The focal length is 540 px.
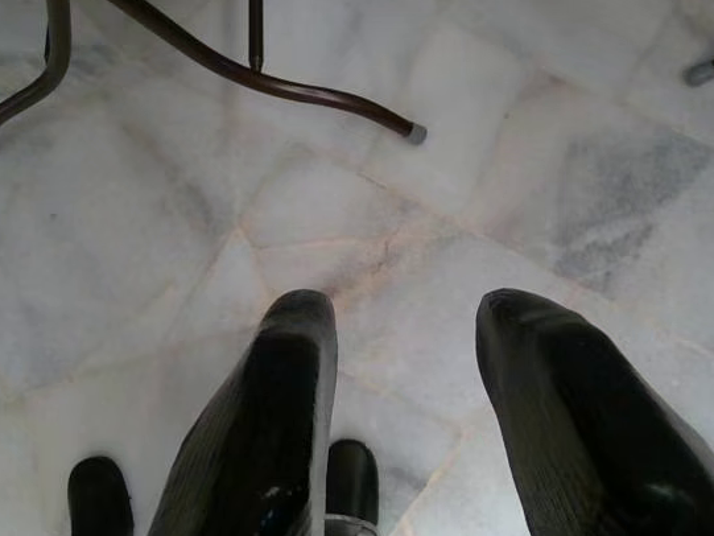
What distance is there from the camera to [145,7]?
0.505 meters

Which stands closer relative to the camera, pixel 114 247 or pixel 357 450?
pixel 357 450

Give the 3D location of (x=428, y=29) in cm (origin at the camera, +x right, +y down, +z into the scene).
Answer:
(10.5, -35.1, 79.3)

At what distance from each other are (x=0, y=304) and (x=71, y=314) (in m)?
0.107

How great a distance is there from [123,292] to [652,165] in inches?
28.47

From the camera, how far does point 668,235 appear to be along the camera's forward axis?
0.694 m

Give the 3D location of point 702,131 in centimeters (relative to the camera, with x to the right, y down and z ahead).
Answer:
(46.1, -18.2, 73.0)

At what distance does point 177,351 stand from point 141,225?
186 mm

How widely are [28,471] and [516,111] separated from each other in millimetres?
799

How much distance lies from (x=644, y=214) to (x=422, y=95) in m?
0.333

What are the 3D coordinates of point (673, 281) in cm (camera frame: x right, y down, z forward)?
(39.5, 1.8, 68.0)

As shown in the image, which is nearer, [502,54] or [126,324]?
[126,324]

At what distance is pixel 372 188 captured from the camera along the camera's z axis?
28.55 inches

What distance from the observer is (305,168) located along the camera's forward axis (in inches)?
28.94

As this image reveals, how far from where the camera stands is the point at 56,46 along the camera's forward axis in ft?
1.863

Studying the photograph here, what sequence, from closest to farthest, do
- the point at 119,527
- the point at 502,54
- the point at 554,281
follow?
the point at 119,527 < the point at 554,281 < the point at 502,54

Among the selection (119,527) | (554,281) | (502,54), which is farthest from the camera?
(502,54)

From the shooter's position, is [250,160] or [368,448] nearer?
[368,448]

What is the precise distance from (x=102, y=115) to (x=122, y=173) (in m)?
0.107

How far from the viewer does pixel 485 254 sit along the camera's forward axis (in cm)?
69.8

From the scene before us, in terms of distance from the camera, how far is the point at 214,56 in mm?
578

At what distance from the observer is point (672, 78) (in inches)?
29.86

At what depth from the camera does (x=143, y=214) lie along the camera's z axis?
2.389 ft
